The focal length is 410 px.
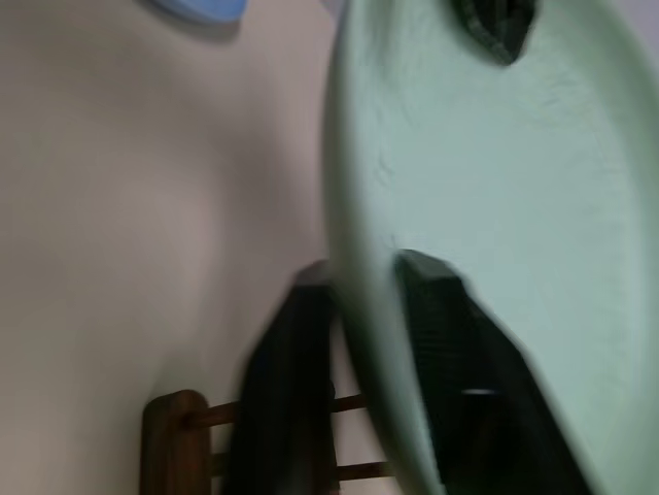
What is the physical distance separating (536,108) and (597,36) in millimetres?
51

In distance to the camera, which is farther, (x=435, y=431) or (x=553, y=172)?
(x=553, y=172)

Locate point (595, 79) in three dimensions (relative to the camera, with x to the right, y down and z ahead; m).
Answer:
(0.114, -0.070, 0.168)

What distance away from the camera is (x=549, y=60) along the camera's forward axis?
156 millimetres

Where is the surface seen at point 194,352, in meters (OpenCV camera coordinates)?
(-0.069, 0.055, 0.214)

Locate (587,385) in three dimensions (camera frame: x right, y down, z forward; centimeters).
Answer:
(9.1, 4.8, 13.9)

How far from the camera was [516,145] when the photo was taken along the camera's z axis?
14.1 centimetres

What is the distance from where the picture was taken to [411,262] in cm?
7.4

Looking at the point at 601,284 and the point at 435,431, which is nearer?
the point at 435,431

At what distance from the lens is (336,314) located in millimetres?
73

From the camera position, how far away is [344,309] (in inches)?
2.91

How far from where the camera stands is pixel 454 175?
12.0 centimetres

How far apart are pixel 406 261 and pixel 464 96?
79mm

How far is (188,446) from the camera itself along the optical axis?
0.582ft

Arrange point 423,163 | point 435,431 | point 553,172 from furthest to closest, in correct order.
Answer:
point 553,172 → point 423,163 → point 435,431

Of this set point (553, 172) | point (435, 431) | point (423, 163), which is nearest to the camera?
point (435, 431)

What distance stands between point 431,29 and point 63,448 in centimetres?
19.5

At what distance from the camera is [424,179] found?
112 millimetres

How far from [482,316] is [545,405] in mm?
16

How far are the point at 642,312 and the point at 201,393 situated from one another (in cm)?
20.3

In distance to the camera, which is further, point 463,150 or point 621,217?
point 621,217

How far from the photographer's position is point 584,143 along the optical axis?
6.43 inches
